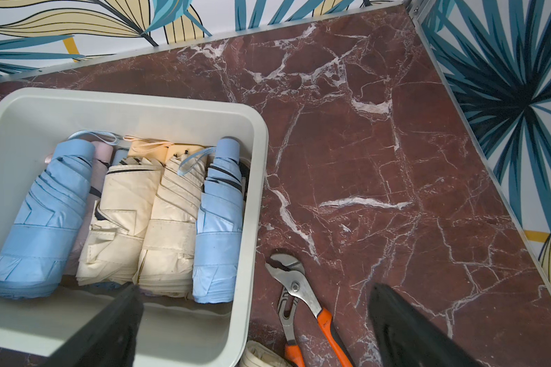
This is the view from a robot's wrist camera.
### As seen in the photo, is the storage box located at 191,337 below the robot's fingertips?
Yes.

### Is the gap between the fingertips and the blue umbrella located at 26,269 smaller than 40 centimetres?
Yes.

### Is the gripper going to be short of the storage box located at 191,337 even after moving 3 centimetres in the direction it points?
Yes.

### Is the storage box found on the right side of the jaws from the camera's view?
No.

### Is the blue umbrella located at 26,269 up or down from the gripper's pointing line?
Down.

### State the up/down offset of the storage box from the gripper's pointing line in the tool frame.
13.7 centimetres down.

